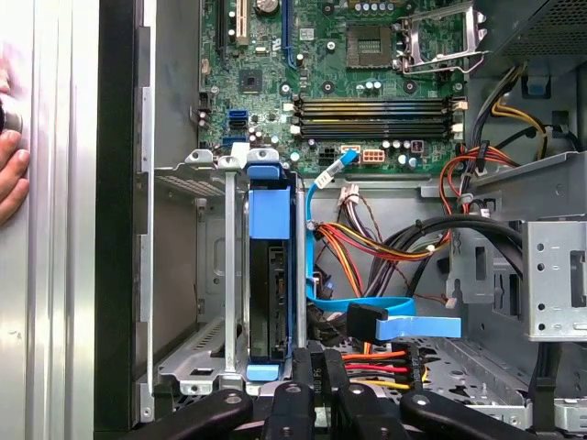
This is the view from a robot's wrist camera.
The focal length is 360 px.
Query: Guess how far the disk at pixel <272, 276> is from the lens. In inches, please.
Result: 7.7 inches
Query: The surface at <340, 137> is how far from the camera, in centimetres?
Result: 32.8 centimetres
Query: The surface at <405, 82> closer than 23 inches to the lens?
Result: yes
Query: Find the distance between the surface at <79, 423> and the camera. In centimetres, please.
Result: 35.5 centimetres
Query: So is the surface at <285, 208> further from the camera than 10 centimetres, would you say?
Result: yes
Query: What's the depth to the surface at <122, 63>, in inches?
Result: 7.2 inches
